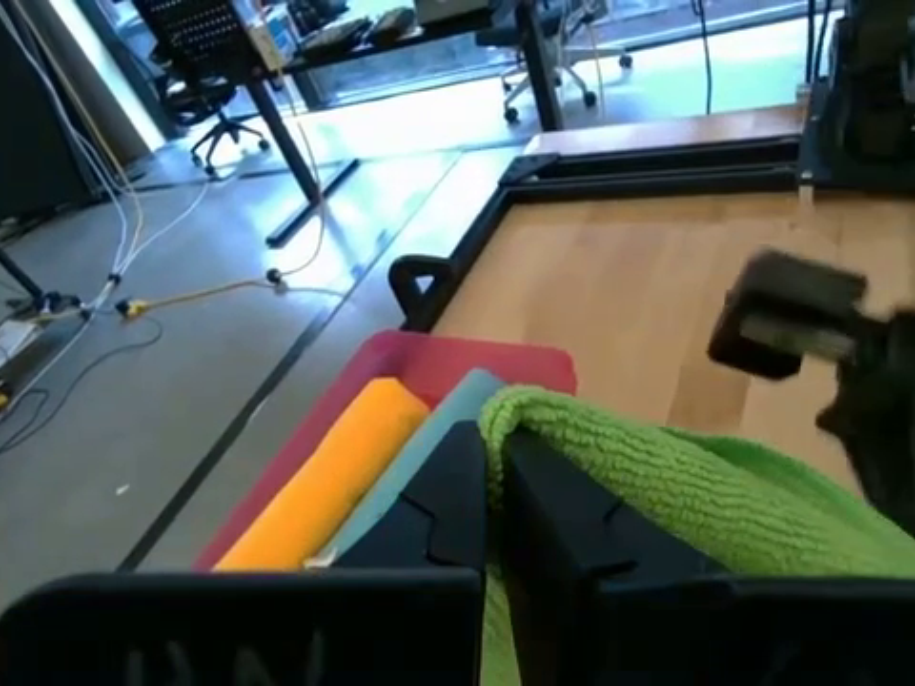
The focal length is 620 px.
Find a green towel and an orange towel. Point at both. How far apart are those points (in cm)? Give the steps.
Green towel: at (736, 498), depth ~ 10.7 cm
Orange towel: at (309, 507), depth ~ 42.4 cm
Gap across the image ~ 16.4 cm
Depth gap = 42.4 - 10.7 = 31.7 cm
Straight-line distance = sqrt(gap across the image**2 + depth gap**2) = sqrt(16.4**2 + 31.7**2) = 35.7 cm
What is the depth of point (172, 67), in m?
2.386
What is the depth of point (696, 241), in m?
0.588
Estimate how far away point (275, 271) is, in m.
2.741
